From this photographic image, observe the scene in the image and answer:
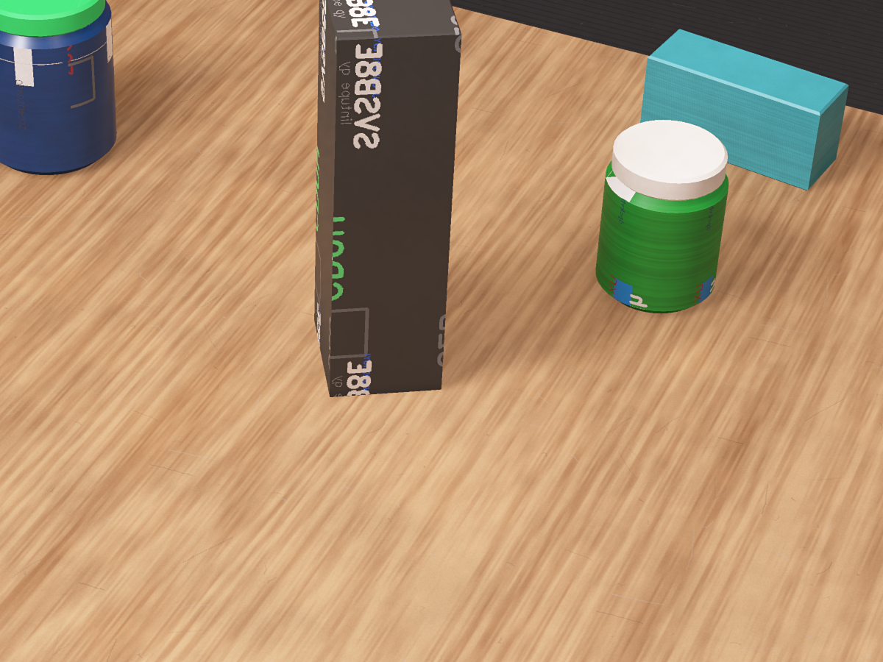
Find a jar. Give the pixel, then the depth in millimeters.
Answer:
(662, 216), 1311 millimeters

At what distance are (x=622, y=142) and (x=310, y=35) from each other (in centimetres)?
34.1

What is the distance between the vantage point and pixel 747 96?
4.774 ft

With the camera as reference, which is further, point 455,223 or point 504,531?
point 455,223

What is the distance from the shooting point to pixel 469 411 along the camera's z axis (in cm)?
127.9

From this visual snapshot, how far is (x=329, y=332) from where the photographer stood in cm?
126.4

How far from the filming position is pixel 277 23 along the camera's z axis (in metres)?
1.606

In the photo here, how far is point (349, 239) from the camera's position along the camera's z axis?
4.007 feet

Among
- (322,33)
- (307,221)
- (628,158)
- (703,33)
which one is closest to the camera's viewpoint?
(322,33)

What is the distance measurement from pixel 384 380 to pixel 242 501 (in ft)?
0.383

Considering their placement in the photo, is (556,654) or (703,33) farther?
(703,33)

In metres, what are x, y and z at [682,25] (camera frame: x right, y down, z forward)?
(0.301, -0.382, 2.940)

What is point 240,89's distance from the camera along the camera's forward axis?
1535mm

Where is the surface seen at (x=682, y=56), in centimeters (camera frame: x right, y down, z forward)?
(15.2, -17.3, 148.1)

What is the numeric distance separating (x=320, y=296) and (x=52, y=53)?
236 mm

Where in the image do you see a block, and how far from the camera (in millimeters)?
(748, 106), 1458 millimeters

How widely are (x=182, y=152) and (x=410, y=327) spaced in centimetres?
27.7

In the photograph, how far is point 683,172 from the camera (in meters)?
1.306

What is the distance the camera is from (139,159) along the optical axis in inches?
57.60
